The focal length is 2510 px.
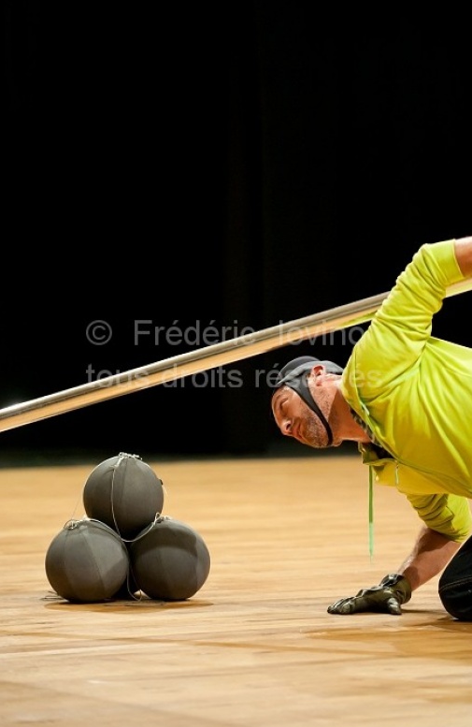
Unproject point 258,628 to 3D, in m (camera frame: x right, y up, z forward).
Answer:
(0.05, -0.55, 5.23)

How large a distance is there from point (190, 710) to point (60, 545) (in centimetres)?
210

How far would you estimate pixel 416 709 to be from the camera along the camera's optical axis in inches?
150

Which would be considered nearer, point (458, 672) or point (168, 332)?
point (458, 672)

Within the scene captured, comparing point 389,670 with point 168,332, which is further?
point 168,332

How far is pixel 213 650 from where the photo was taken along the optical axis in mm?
4772

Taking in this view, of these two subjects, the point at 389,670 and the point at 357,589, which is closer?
the point at 389,670

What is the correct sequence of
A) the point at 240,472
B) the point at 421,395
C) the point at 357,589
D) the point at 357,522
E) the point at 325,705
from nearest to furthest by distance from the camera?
the point at 325,705 < the point at 421,395 < the point at 357,589 < the point at 357,522 < the point at 240,472

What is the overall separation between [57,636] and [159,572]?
0.83 metres

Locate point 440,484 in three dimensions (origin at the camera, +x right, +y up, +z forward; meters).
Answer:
(0.42, -0.25, 5.14)

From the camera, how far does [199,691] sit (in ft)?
13.4

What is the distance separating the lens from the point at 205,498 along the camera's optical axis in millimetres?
10893

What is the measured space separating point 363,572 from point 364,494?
4620 mm

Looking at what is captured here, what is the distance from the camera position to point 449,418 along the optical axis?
16.3 feet

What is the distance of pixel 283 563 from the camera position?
719cm

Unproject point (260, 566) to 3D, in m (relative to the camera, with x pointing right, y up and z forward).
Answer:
(0.07, -0.57, 7.11)

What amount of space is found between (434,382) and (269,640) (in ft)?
2.01

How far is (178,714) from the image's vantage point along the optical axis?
377cm

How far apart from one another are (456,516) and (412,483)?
0.42 m

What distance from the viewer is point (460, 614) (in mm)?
5342

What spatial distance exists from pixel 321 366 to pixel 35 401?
0.77 m

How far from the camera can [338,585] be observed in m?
6.39

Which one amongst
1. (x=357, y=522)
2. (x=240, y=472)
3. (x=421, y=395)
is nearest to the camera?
(x=421, y=395)
